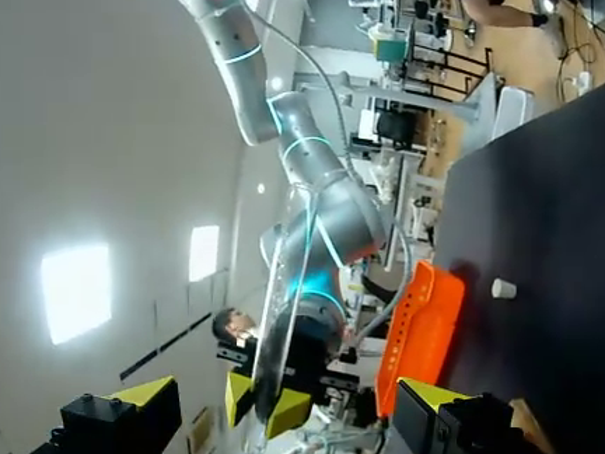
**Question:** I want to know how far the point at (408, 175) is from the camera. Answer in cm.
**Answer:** 170.5

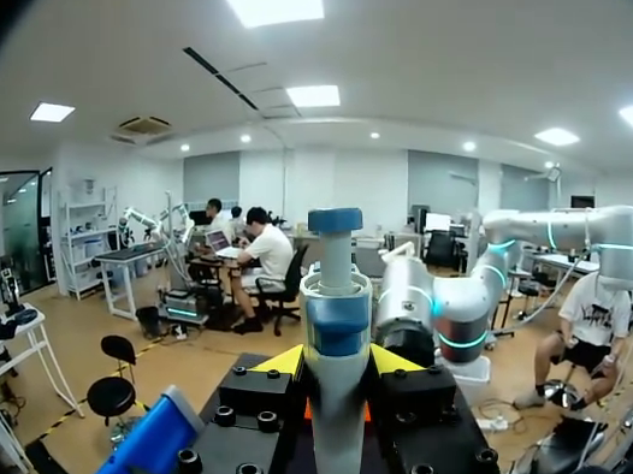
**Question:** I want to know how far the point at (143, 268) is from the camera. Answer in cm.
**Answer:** 420.3

